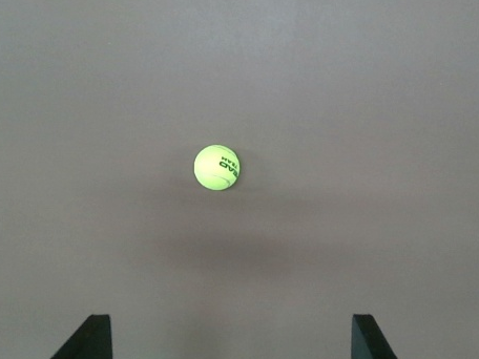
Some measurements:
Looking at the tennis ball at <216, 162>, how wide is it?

6.2 cm.

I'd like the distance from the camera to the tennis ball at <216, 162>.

56.6 cm.

